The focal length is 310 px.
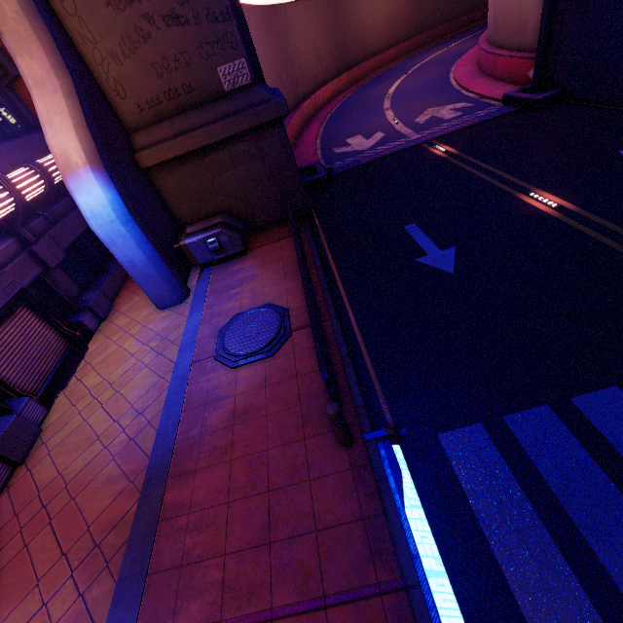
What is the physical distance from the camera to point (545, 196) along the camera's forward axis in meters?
9.06

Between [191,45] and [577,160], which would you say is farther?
[577,160]

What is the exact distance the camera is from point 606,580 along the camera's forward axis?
137 inches

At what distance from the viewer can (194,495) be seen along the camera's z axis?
534 cm

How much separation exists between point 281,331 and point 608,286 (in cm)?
689

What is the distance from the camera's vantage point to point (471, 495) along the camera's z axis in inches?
173

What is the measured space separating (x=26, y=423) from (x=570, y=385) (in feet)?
37.0

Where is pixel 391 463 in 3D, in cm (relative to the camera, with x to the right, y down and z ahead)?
(124, 235, 480)

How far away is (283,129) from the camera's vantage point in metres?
10.6

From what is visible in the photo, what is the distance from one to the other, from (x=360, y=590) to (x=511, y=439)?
300 centimetres

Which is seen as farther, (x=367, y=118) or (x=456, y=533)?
(x=367, y=118)

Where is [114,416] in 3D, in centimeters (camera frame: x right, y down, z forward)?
(-462, 246, 731)

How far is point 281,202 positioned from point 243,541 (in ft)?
35.1

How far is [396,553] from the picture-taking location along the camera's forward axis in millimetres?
4020

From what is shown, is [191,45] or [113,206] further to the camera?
[191,45]

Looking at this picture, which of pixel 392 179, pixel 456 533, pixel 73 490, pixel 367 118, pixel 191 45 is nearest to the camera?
pixel 456 533

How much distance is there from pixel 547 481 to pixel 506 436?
2.31 ft

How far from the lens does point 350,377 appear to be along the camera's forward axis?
20.3 ft

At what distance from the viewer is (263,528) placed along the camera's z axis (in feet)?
15.3

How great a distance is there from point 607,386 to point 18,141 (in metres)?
16.1

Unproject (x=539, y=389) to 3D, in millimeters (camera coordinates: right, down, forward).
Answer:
(3784, 1299, 5164)

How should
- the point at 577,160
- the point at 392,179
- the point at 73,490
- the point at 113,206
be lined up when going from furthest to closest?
the point at 392,179 → the point at 577,160 → the point at 113,206 → the point at 73,490

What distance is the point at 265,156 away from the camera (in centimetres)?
1099
